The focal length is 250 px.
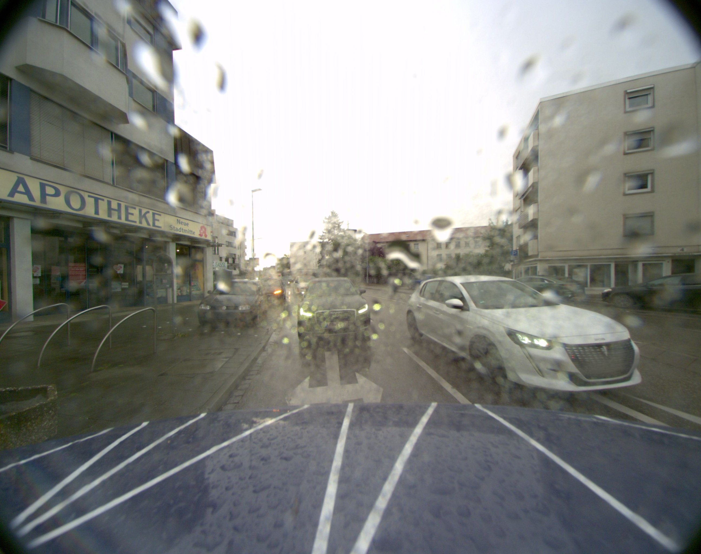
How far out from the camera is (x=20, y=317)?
715 centimetres

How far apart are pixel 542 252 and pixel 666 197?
7.20 metres

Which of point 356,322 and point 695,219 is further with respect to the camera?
point 695,219

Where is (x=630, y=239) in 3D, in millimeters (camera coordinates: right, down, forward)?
(18618, -2688, 16484)

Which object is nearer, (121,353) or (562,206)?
(121,353)

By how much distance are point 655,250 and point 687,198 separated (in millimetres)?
3484

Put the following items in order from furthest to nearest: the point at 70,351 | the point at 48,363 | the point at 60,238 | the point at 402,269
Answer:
the point at 402,269, the point at 60,238, the point at 70,351, the point at 48,363

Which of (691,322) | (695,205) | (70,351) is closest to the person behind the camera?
(70,351)

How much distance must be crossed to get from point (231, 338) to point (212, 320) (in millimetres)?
825

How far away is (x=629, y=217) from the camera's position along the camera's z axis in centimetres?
1644

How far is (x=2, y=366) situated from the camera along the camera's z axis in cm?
435

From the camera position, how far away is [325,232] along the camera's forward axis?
60.3m

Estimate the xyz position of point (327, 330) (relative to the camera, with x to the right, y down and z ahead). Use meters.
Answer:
(-0.54, 1.11, 5.36)

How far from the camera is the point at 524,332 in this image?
121 inches

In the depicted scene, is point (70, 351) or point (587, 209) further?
point (587, 209)

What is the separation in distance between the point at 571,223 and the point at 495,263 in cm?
1565

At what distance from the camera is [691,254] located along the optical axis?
50.6ft

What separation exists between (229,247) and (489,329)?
6670 centimetres

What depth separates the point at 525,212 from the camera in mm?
22760

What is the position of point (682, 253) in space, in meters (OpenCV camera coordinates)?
(20.98, -1.69, 15.61)

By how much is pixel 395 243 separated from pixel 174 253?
49498 mm

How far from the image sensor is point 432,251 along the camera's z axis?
54.6 metres

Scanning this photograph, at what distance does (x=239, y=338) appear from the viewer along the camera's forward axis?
6.77 metres
